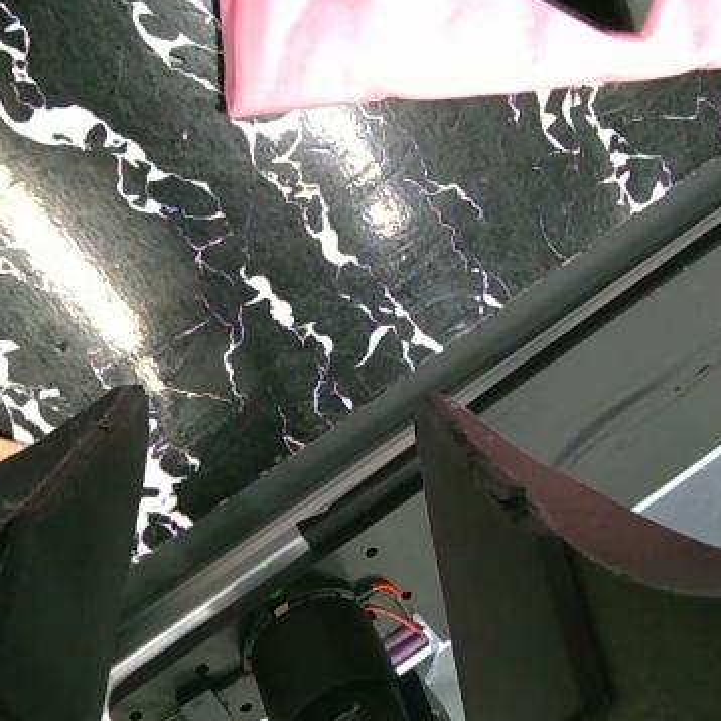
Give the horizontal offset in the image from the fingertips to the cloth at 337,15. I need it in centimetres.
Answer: 1.6 cm right
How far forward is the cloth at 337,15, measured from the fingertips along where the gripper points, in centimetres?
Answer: about 17.2 cm
